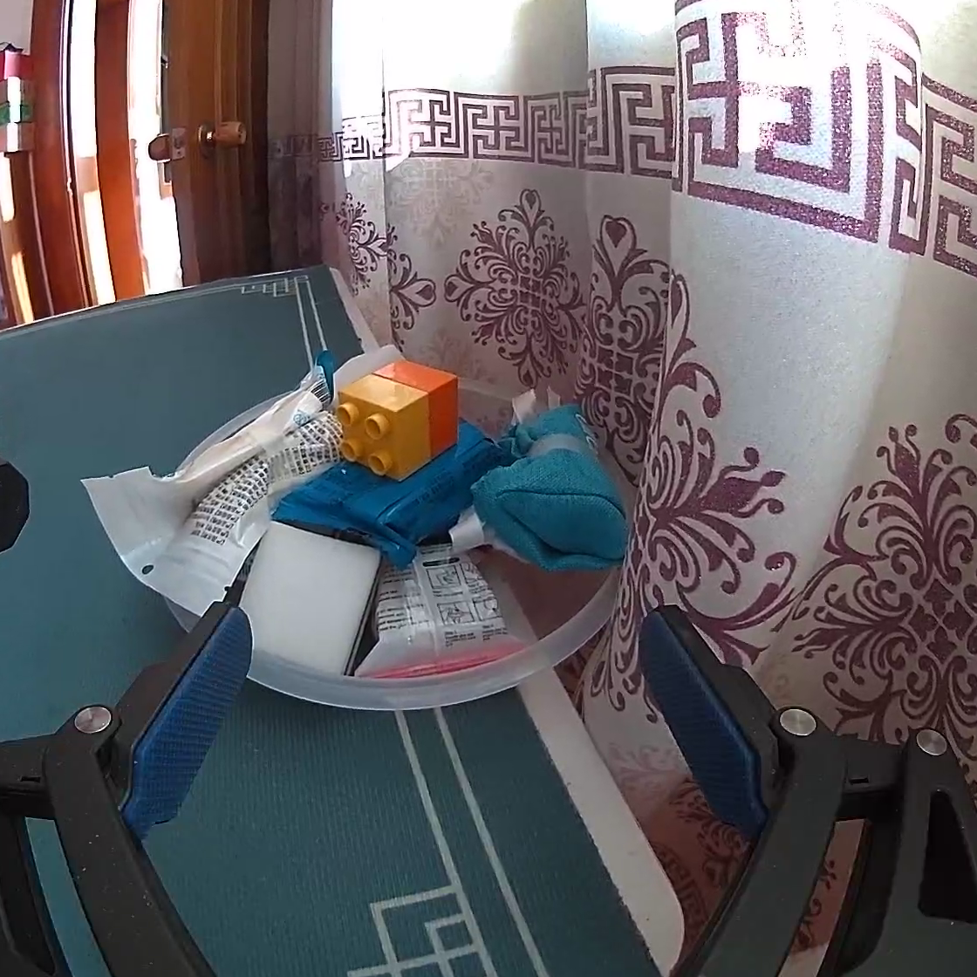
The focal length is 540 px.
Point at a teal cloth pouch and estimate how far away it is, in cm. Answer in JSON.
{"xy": [547, 505], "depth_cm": 20.2}
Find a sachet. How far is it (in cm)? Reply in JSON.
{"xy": [433, 618], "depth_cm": 19.3}
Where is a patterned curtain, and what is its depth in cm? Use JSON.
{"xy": [835, 392], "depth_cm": 8.2}
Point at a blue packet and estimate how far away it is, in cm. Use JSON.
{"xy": [390, 498], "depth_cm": 20.1}
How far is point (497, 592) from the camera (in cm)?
21.1
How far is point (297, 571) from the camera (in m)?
0.187
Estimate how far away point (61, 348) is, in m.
0.485
